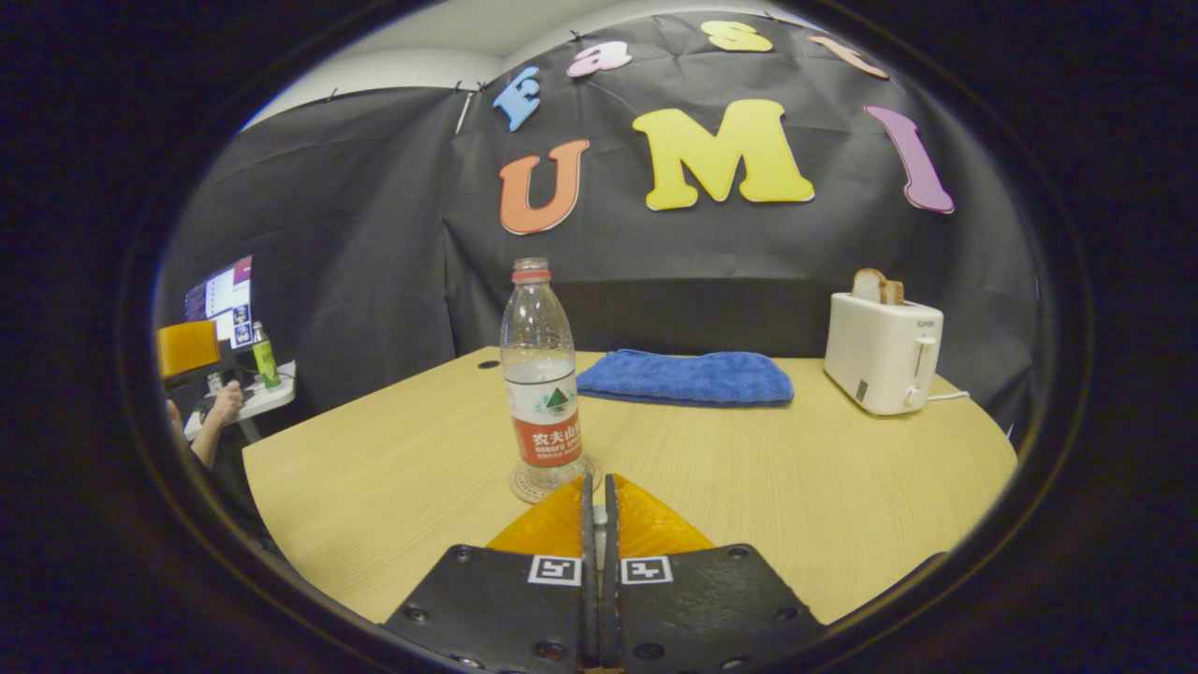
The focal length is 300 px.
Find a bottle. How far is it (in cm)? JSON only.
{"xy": [534, 330], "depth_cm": 21.8}
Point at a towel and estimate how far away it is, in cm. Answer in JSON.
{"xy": [730, 377], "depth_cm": 44.7}
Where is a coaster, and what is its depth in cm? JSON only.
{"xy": [530, 494], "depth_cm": 24.2}
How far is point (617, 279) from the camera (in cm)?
66.5
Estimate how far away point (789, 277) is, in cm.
48.6
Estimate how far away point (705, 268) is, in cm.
57.0
